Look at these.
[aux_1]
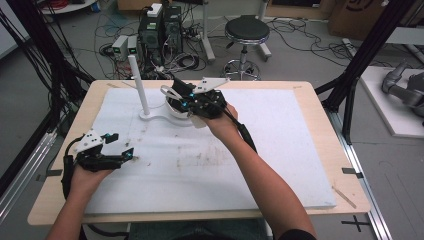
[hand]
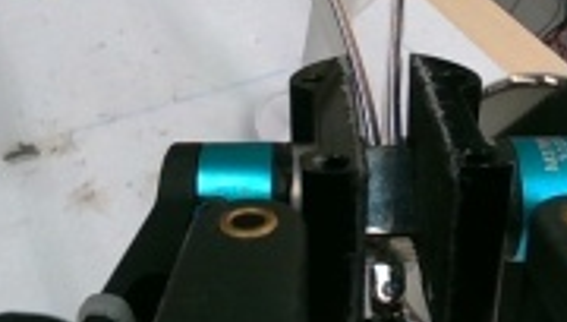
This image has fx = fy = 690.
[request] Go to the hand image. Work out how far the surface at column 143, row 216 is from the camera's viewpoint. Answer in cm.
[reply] 31.8
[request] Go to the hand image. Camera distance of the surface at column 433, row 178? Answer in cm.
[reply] 9.7
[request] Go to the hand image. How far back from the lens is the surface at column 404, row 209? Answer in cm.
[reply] 10.7
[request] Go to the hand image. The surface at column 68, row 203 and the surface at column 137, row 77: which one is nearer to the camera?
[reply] surface at column 68, row 203
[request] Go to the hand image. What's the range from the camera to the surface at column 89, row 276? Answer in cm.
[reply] 29.3
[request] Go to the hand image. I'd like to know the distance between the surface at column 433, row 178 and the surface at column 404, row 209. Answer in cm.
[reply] 1.1
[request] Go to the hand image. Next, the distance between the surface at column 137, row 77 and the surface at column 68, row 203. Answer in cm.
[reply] 9.4
